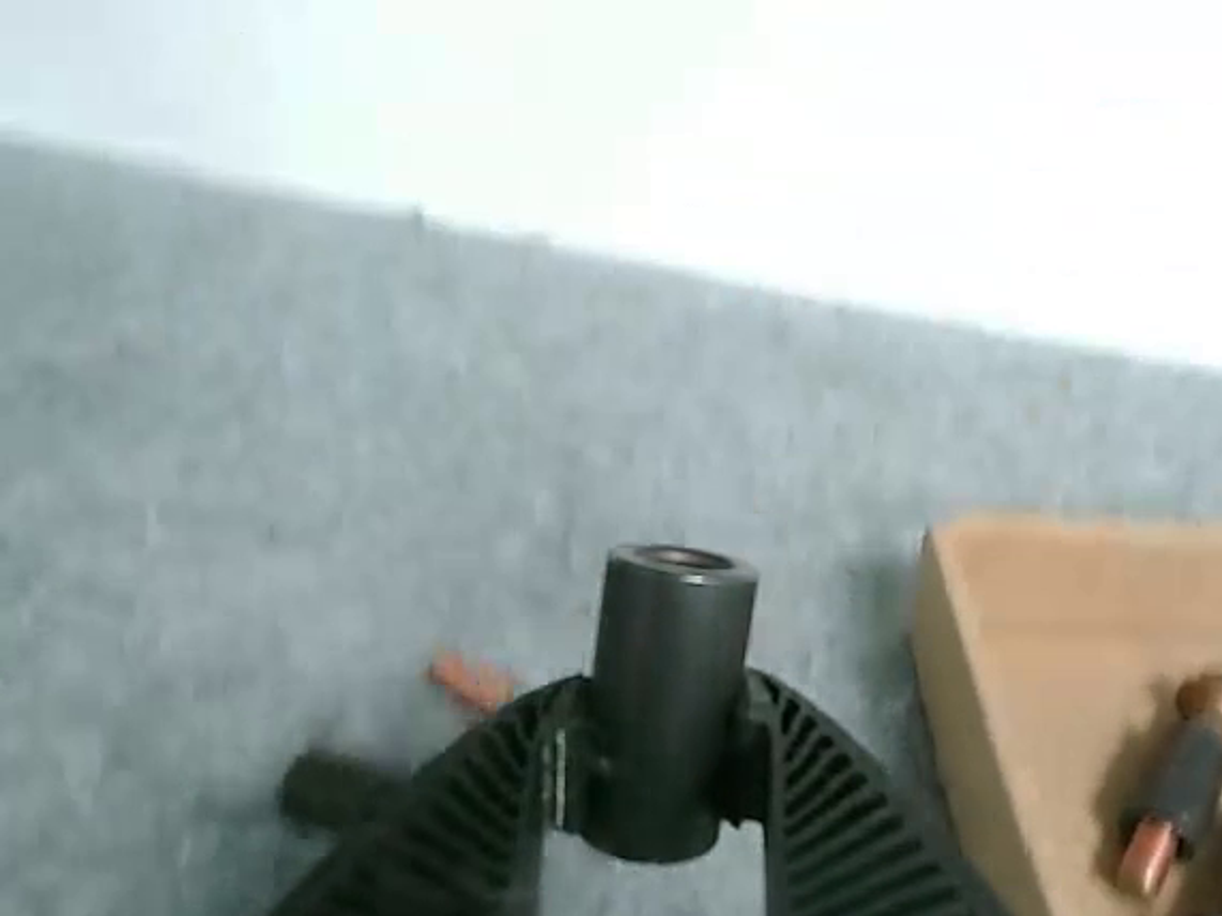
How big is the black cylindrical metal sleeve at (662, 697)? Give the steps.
Physical span ≈ 4.0 cm
Endpoints: (637, 858), (687, 548)
Span in the image = √((687 - 637)² + (858 - 548)²) = 314 px
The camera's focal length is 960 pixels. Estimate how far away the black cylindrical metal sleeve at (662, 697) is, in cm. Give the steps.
Depth = focal length × physical span / span in the image = 960 × 4.0 / 314 = 12.2 cm
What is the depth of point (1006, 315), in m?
0.436
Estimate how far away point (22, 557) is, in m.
0.275
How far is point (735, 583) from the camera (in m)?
0.120
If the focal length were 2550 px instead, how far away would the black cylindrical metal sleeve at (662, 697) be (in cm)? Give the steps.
Depth = focal length × physical span / span in the image = 2550 × 4.0 / 314 = 32.5 cm
